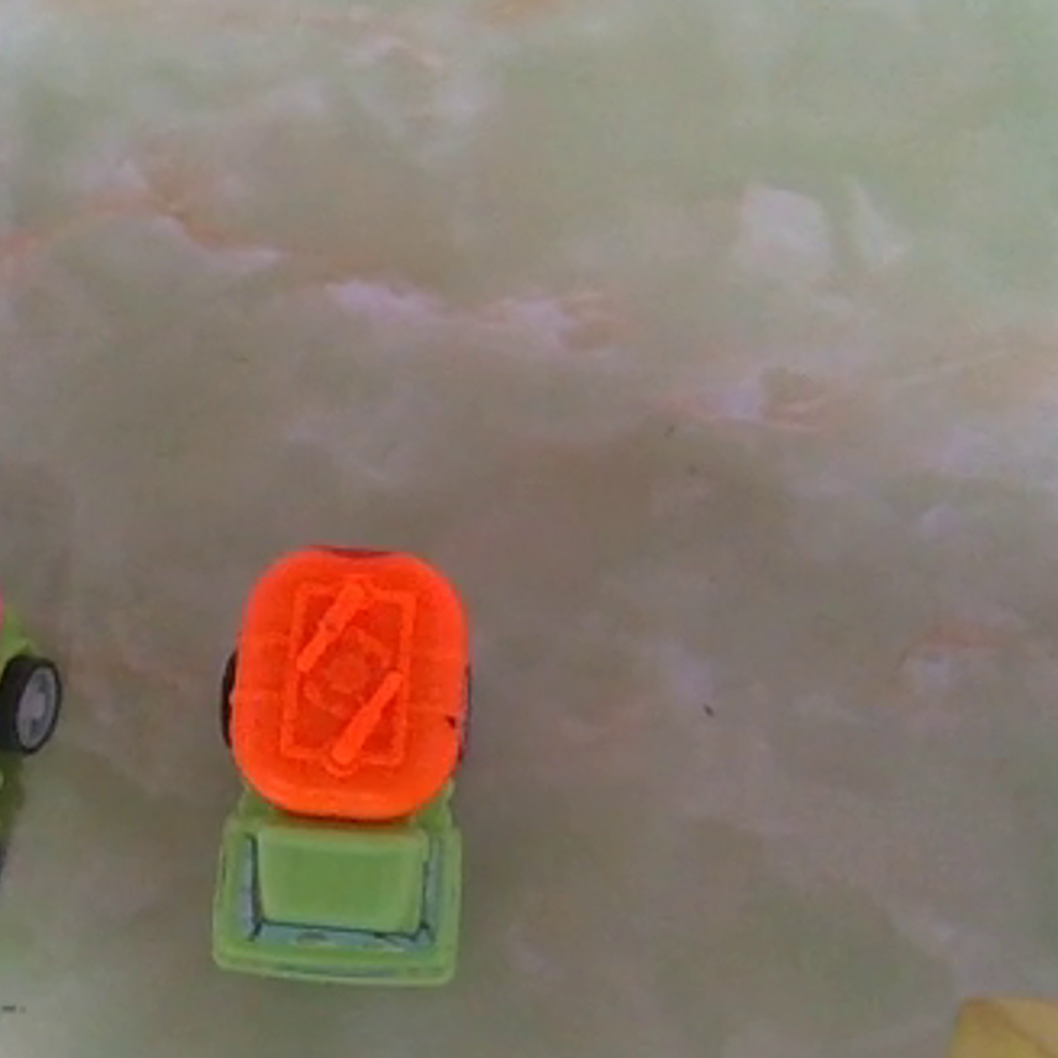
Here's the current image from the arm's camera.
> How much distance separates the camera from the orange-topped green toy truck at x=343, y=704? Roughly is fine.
133 mm.
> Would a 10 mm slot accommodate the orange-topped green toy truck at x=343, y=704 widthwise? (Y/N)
N.
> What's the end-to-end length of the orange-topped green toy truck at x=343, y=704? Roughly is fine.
51 mm.
